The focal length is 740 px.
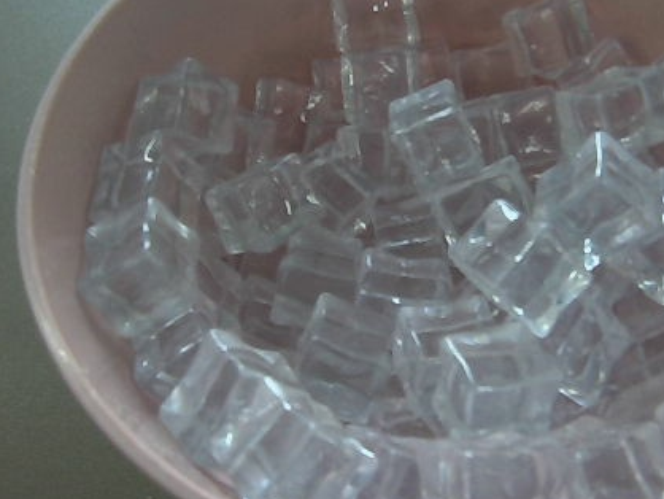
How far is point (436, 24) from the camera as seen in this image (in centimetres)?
24.3

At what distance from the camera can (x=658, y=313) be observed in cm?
18.4

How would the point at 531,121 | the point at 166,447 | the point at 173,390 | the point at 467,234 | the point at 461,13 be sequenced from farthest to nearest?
the point at 461,13, the point at 531,121, the point at 467,234, the point at 173,390, the point at 166,447

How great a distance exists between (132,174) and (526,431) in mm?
118

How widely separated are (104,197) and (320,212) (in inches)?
2.39

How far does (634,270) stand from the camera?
0.600 ft

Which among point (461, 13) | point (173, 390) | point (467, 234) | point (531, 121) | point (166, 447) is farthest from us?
point (461, 13)

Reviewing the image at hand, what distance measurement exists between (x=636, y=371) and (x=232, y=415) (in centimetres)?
9.9

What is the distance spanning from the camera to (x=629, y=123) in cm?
20.4

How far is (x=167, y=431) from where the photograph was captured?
0.16 m

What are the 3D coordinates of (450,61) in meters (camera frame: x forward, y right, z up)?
(0.238, 0.039, 0.061)

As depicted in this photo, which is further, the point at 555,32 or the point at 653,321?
the point at 555,32

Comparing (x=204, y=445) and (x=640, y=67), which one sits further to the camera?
(x=640, y=67)

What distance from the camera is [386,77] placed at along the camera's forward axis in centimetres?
22.9

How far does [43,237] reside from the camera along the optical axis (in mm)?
169

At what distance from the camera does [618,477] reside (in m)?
0.14

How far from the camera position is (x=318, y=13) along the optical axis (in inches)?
9.49

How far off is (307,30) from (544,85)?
0.258 ft

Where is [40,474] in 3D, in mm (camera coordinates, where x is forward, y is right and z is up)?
(237, -91, -70)

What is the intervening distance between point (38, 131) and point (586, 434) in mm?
142

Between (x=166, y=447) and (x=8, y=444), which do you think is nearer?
(x=166, y=447)

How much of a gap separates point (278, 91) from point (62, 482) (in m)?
0.14

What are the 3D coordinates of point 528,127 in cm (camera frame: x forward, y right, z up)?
(21.9, 5.9, 3.7)
